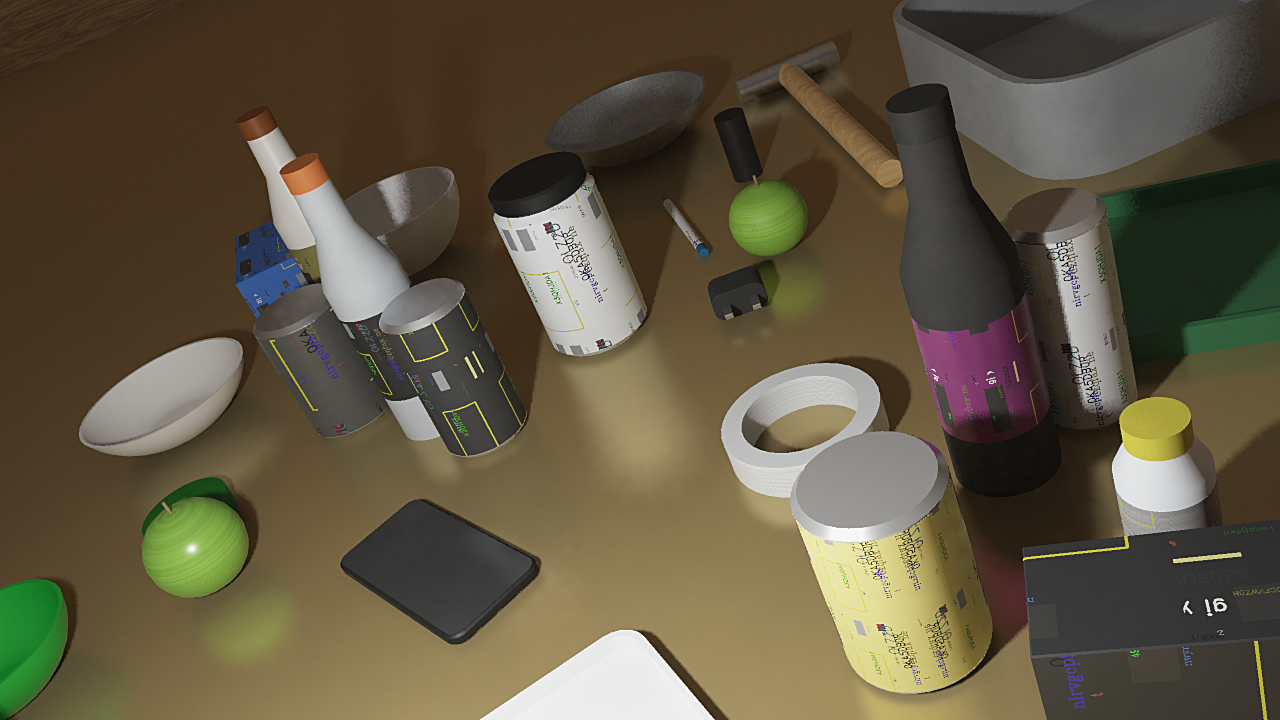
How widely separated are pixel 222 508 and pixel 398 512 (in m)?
0.13

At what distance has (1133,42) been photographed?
1.06m

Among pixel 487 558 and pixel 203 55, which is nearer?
pixel 487 558

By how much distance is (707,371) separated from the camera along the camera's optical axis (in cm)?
87.6

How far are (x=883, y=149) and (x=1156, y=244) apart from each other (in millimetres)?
272

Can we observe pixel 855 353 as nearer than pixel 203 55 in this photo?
Yes

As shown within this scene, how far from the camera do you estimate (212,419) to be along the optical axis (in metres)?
1.07

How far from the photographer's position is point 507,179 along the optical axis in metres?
0.92

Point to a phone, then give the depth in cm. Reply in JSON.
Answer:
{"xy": [439, 570], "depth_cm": 78.0}

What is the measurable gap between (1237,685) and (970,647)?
0.402ft

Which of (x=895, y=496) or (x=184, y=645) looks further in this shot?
(x=184, y=645)

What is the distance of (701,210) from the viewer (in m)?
1.10

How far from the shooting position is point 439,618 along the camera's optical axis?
29.16 inches

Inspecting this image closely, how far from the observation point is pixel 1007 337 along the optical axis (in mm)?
612

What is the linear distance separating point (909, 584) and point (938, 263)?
0.16 metres

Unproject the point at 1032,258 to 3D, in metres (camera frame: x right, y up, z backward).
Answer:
(0.205, 0.053, -0.629)

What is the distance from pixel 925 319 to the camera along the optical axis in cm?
61.8

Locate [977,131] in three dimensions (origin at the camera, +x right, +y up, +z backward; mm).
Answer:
(282, 191, -1004)

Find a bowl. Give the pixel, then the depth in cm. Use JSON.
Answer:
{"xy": [628, 118], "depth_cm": 133.0}
